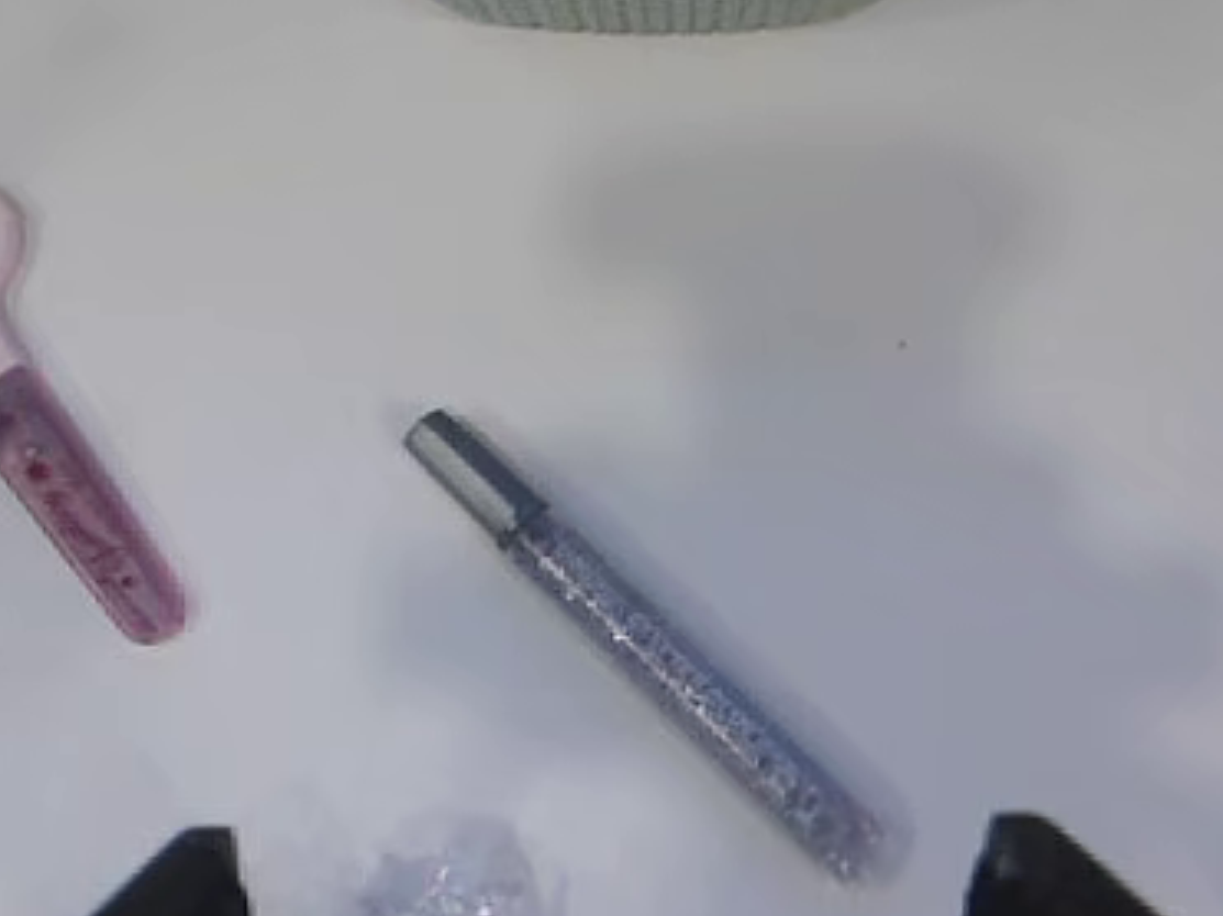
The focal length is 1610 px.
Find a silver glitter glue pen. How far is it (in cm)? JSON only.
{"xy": [657, 644], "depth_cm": 32.1}
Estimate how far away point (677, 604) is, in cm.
33.5
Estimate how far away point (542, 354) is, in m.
0.35
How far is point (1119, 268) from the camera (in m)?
0.35
